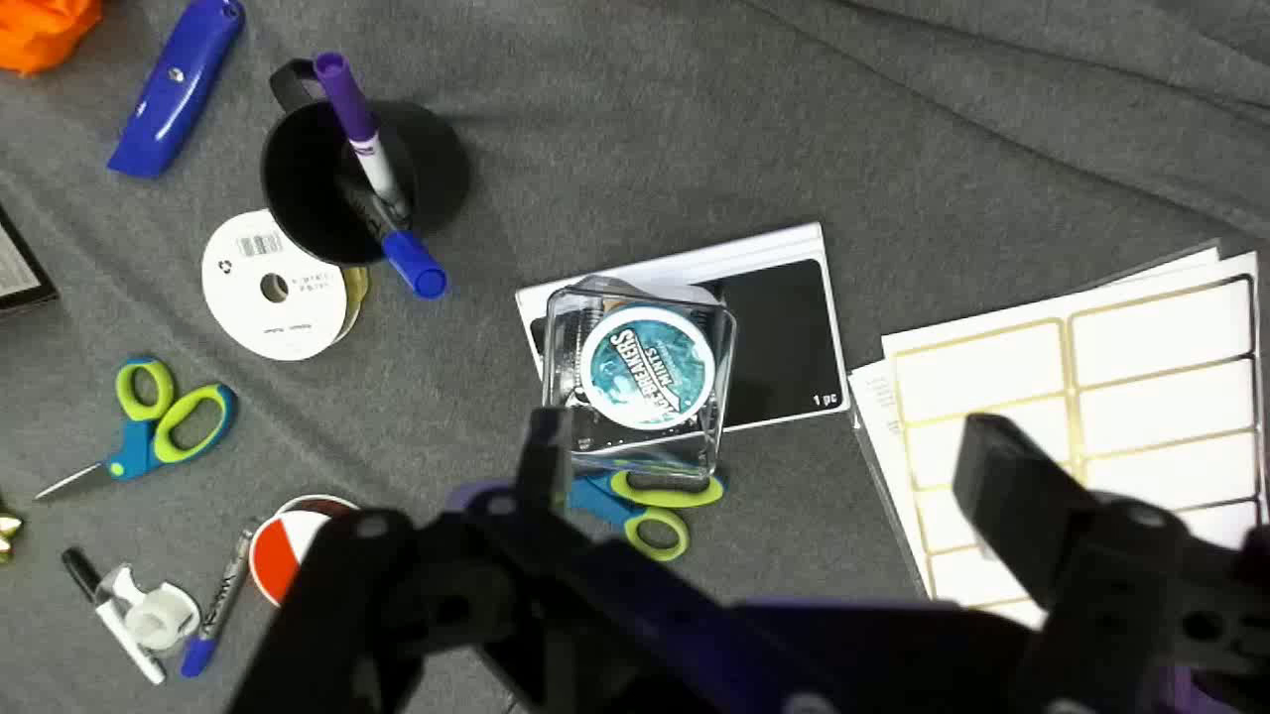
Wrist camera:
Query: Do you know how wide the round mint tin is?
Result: ~7.6 cm.
